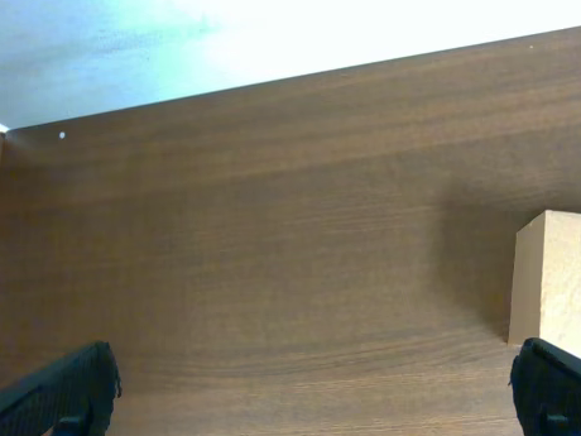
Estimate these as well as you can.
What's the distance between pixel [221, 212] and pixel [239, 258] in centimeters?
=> 7.2
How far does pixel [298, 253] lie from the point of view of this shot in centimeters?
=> 53.7
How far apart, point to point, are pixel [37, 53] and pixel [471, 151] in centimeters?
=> 58.2
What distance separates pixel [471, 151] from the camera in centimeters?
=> 52.4
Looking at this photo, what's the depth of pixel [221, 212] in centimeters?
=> 58.0
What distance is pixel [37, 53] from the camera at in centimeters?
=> 55.5
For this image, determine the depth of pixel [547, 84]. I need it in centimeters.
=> 52.7
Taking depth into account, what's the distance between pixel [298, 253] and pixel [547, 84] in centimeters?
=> 40.7
